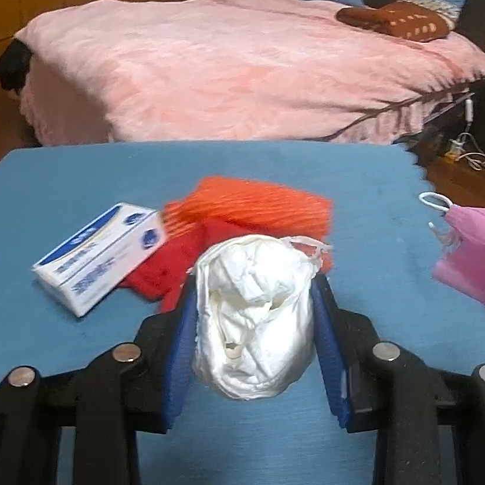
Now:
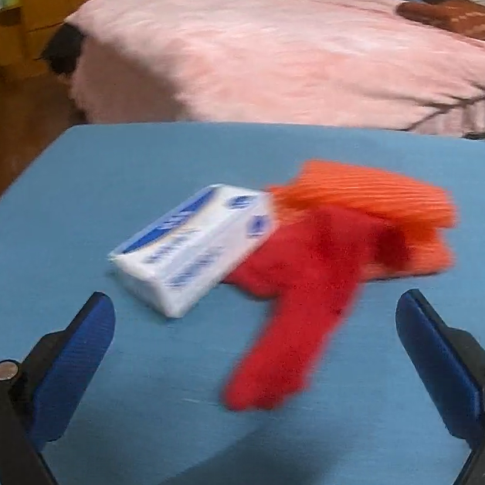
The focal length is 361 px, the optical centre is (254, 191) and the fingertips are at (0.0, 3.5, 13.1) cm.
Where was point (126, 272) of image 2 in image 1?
[44, 280]
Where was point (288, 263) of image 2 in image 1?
[169, 270]
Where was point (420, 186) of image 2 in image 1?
[299, 197]
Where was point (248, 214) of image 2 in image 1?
[141, 229]
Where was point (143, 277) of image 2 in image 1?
[56, 284]
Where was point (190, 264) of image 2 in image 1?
[91, 272]
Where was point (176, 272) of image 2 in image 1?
[80, 279]
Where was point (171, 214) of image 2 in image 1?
[82, 231]
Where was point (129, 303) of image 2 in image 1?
[49, 306]
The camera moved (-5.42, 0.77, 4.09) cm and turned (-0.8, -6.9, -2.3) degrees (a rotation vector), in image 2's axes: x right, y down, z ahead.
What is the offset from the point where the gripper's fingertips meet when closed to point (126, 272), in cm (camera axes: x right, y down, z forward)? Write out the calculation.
Same point in image 1: (44, 280)
Lens distortion: too large to triangulate
Estimated depth: about 20.8 cm
Right of the camera: about -7.9 cm
Down from the camera: about 5.0 cm
From the fingertips = (right, down, depth) - fingertips = (-7.9, 5.0, 20.8) - (0.0, 3.5, 13.1) = (-7.9, 1.5, 7.7) cm
Would closing now pinch that exact spot? no
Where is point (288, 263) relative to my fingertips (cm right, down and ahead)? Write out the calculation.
Same point in image 1: (169, 270)
Lens distortion: small
Corrected for the turn = (169, 270) rotated by (0.8, 6.9, 2.3) degrees = (211, 261)
Disparity in x = 211 - 288 = -77 px
Pixels from centre = 211 - 254 = -43 px
Depth = (focal length * move right - pixels from centre * move ahead) / disparity = (361 * (-5.42) - (-43) * 4.09) / (-77) = (-1956.62 - (-175.87)) / (-77) = -1780.75 / (-77) = 23.1 cm
Right of the camera = (x - centre x) * depth / focal length = (288 - 254) * 23.1 / 361 = 2.2 cm
Down from the camera = (y - centre y) * depth / focal length = (263 - 191) * 23.1 / 361 = 4.6 cm
From the fingertips = (right, down, depth) - fingertips = (2.2, 4.6, 23.1) - (0.0, 3.5, 13.1) = (2.2, 1.1, 10.0) cm
Would closing now pinch that exact spot? no
